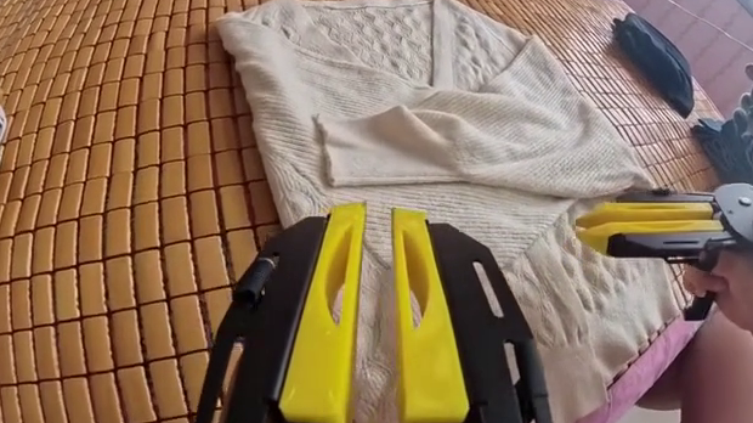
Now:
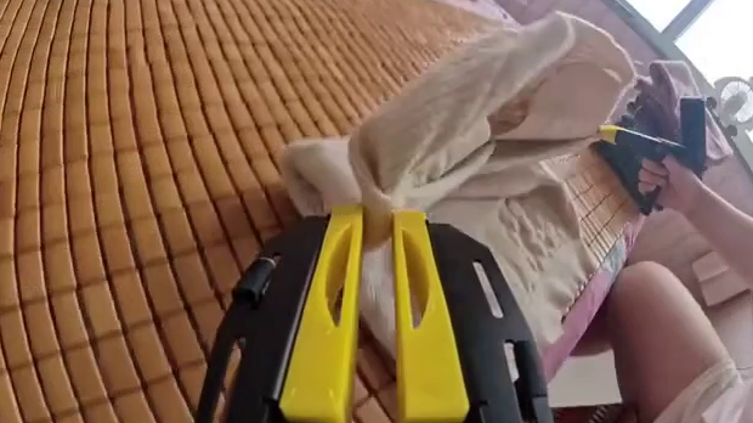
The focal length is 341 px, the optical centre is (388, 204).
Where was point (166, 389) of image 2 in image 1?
[109, 376]
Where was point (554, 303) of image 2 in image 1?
[605, 355]
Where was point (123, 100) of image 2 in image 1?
[133, 87]
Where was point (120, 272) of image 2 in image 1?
[92, 259]
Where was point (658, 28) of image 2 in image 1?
out of view
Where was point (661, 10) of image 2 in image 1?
out of view
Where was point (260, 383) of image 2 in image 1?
on the gripper
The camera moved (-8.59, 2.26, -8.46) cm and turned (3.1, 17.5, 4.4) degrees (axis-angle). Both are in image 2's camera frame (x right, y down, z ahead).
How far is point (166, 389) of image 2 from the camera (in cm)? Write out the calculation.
In image 1: (109, 376)
Lens distortion: too large to triangulate
Estimated depth ≈ 19.2 cm
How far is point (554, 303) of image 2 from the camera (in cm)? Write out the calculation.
In image 1: (605, 355)
Lens distortion: too large to triangulate
Estimated depth ≈ 42.3 cm
